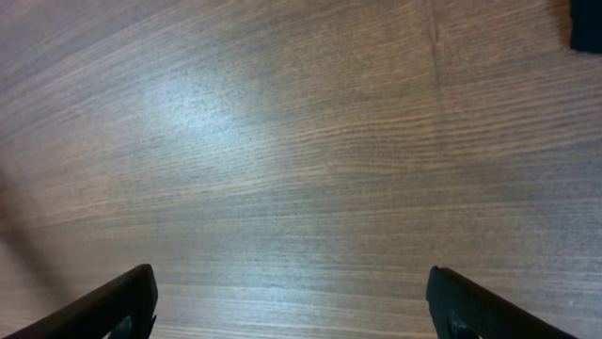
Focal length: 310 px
Should the jaws be shifted right to match up with the dark garment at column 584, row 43? True or false?
true

How far does the hand have to reach forward to get level with the dark garment, in centimetres?
9.2 cm

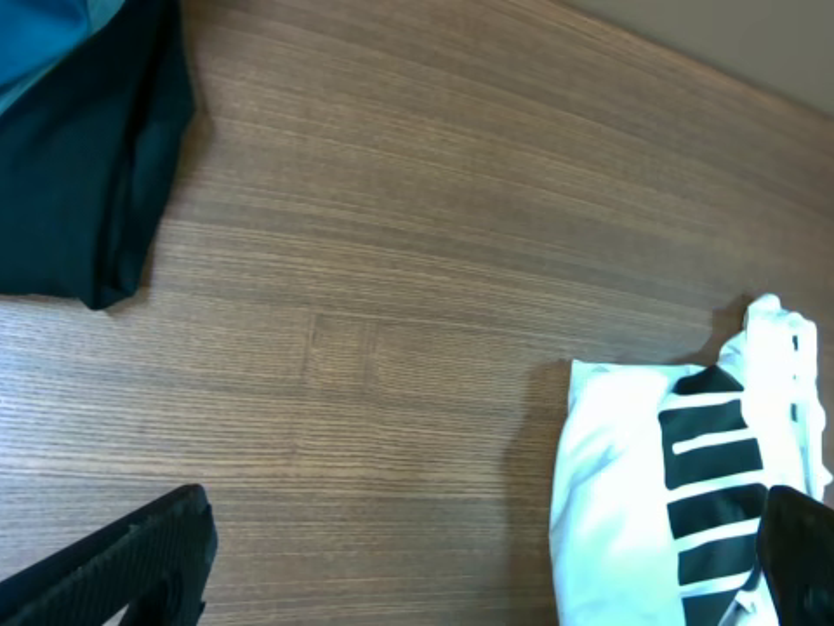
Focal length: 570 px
Should the jaws be shifted right to match up with the black garment at column 44, row 232? True or false?
false

How far does the hand have to reach forward to get level with the white garment at column 619, row 548, in centimetres?
17.6 cm

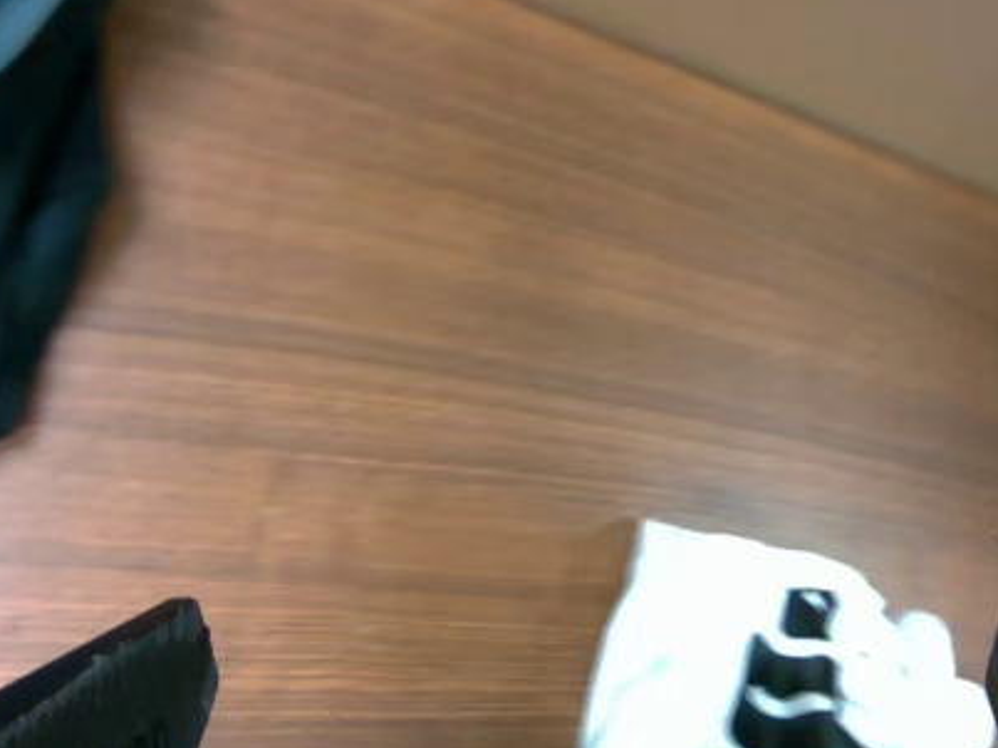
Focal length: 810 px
Should the jaws be shifted right to match up with the white garment at column 714, row 590? True or false?
true

How far does the hand have to reach forward to get level with the white garment at column 714, row 590, in centimetres?
21.8 cm

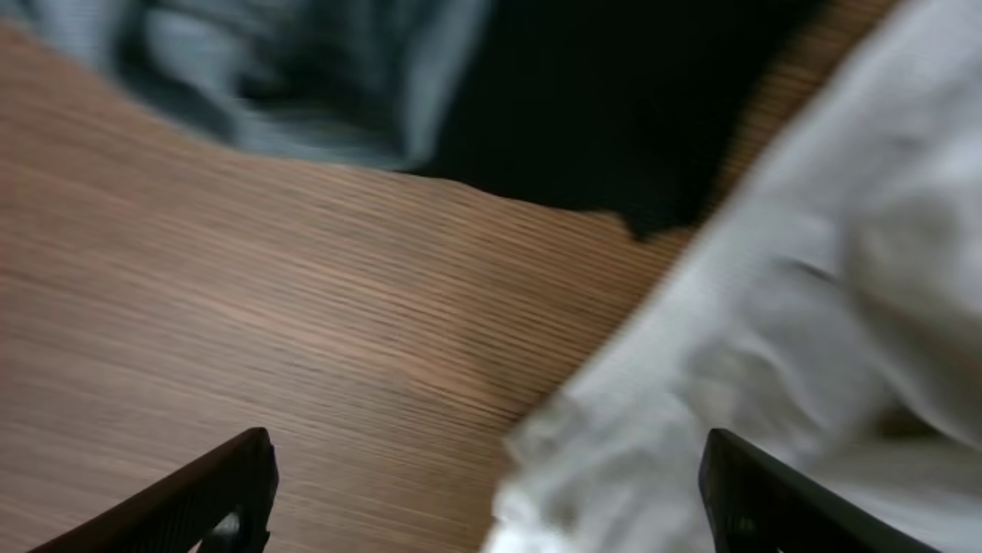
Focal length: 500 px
Should the jaws be shifted right to match up with the white garment at column 806, row 327? True or false?
true

How far does the hand have to reach forward to get level with the dark garment at column 560, row 102, in centimetres?
5.1 cm

